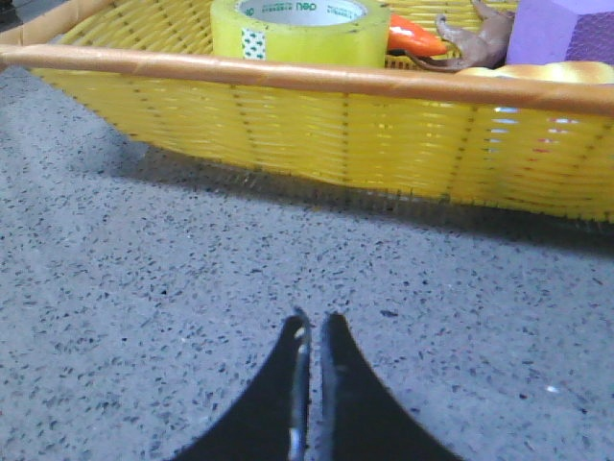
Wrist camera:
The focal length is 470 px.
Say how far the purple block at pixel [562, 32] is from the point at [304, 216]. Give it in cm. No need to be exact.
19cm.
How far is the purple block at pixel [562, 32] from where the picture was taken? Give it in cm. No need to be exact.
28cm.
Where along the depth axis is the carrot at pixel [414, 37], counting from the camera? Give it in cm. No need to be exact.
34cm.
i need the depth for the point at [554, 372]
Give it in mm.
156mm.
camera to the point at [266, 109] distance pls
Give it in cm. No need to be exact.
19cm.
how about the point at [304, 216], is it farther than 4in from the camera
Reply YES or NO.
YES.
